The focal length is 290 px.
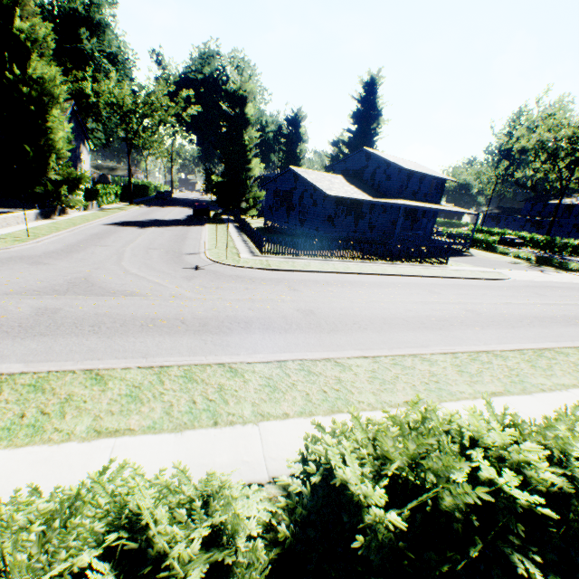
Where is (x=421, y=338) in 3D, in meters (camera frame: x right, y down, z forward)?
(4.39, 1.64, 9.65)

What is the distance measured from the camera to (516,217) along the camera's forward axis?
6400cm

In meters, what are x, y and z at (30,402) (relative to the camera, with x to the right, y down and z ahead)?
(-4.51, 1.96, 5.04)

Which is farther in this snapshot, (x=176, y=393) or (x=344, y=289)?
(x=344, y=289)

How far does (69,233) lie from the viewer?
61.7ft

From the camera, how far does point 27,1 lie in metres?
19.5

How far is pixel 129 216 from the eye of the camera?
98.1 ft

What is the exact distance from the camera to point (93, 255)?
14.5 metres

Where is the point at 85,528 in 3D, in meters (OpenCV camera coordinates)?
(-1.86, 2.18, 2.63)

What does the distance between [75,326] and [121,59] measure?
55.6m

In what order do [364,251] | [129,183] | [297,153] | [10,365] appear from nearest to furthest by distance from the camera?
[10,365], [364,251], [129,183], [297,153]

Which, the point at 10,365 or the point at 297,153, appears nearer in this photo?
the point at 10,365

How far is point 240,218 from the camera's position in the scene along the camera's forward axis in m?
31.4

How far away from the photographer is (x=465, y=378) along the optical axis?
24.2 ft

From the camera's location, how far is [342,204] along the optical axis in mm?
27969

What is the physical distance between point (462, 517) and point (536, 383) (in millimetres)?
6282

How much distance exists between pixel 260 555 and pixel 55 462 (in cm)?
334

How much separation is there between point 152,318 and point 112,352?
1944mm

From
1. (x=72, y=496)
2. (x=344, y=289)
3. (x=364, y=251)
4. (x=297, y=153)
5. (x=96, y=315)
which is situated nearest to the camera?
(x=72, y=496)

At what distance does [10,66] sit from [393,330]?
29.1 m

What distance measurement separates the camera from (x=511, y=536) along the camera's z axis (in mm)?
3262

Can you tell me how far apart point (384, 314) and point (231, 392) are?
7484 millimetres

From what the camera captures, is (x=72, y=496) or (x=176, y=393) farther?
(x=176, y=393)
